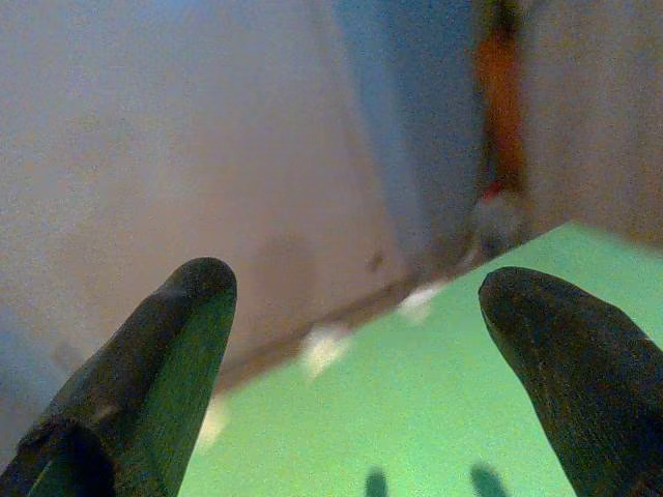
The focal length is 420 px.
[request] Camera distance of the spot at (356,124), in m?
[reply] about 0.92 m
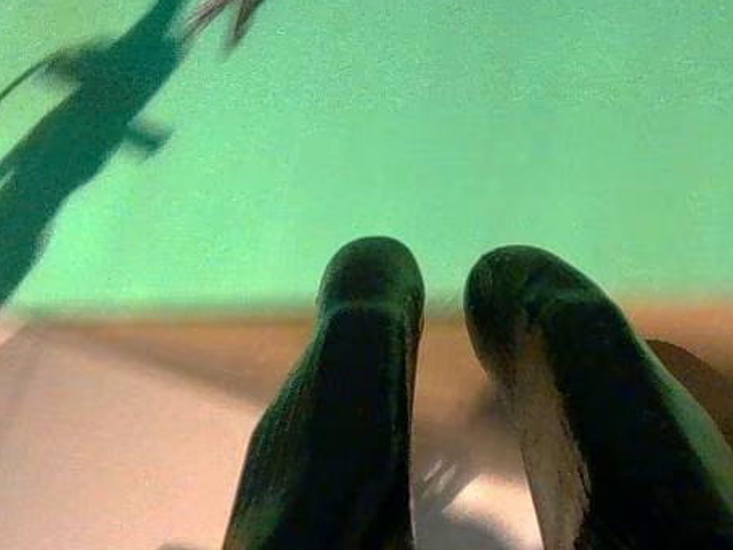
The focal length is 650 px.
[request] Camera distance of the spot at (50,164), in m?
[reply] about 0.32 m
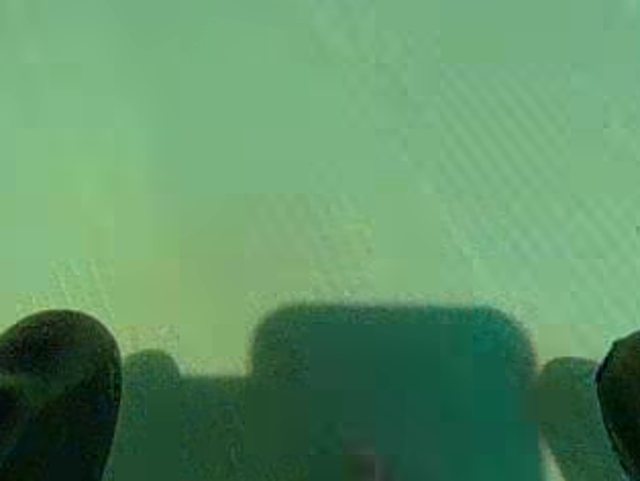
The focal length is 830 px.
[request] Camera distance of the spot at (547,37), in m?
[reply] about 0.16 m
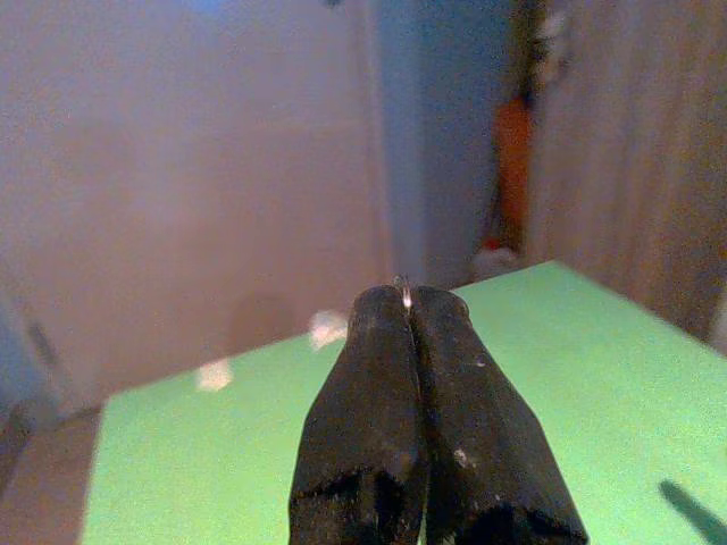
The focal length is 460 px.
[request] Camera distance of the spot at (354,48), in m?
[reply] about 0.94 m
